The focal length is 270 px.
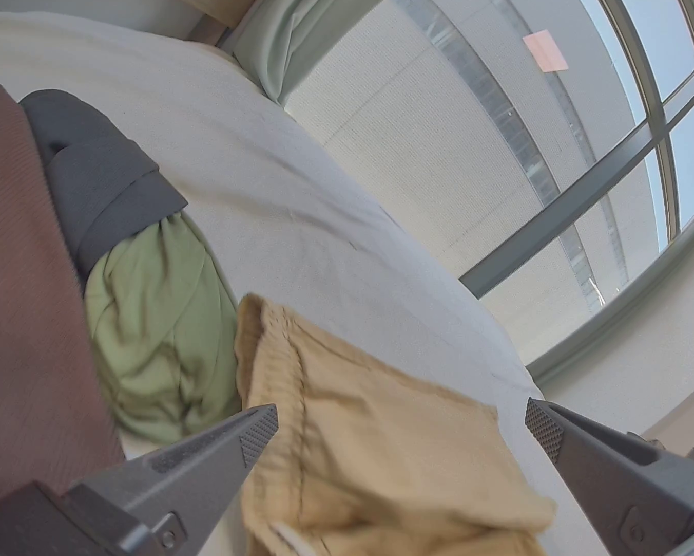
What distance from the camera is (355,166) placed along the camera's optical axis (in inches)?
43.17

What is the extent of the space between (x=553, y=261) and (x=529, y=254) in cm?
23.4

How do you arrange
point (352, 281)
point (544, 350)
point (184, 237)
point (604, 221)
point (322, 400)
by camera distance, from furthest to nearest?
1. point (544, 350)
2. point (604, 221)
3. point (352, 281)
4. point (184, 237)
5. point (322, 400)

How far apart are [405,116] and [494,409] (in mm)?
1077

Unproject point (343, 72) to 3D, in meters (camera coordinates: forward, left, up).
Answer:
(0.887, 0.045, 0.797)

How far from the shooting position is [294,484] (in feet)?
0.360

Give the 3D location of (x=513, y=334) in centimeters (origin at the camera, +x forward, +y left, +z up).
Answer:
(153.8, -110.1, -38.8)

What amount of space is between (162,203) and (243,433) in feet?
0.542

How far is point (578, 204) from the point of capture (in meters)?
1.022

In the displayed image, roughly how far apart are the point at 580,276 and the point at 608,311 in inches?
16.11

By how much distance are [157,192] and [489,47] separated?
1.294 meters

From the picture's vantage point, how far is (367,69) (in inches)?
34.46

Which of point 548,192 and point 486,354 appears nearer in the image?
point 486,354

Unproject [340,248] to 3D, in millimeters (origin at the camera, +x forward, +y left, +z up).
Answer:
(430, 11, 47)

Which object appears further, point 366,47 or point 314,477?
point 366,47

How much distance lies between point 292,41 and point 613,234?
6.432 ft

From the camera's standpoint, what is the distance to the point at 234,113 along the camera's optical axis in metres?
0.456

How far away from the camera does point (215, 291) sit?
0.556 ft

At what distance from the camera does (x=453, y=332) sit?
0.590 meters

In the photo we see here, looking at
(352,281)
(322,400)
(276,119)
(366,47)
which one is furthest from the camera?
(366,47)

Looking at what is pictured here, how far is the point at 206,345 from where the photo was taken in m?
0.138

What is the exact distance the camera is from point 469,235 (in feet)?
4.208

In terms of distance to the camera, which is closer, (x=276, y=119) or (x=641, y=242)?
(x=276, y=119)
